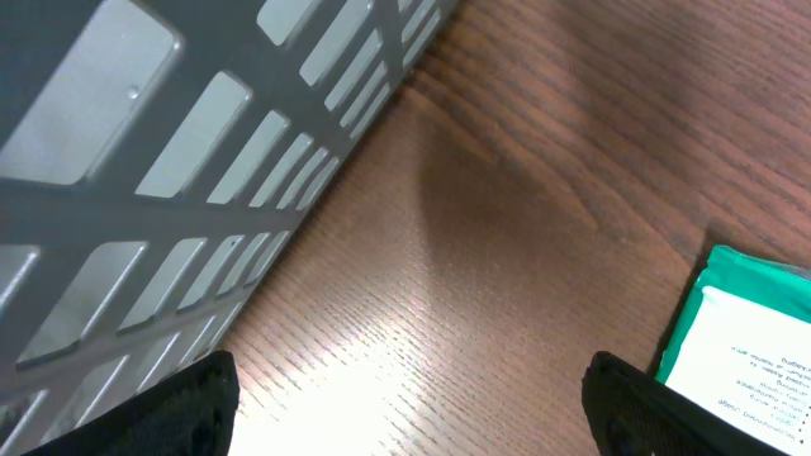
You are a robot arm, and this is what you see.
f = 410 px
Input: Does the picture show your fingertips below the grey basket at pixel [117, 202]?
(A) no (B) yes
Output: (B)
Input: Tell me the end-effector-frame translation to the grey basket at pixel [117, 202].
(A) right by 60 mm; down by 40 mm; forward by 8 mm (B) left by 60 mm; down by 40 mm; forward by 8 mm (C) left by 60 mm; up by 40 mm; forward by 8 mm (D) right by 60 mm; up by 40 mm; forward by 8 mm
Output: (C)
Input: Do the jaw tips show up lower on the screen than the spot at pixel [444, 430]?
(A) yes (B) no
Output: (B)
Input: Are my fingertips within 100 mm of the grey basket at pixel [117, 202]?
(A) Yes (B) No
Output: (A)
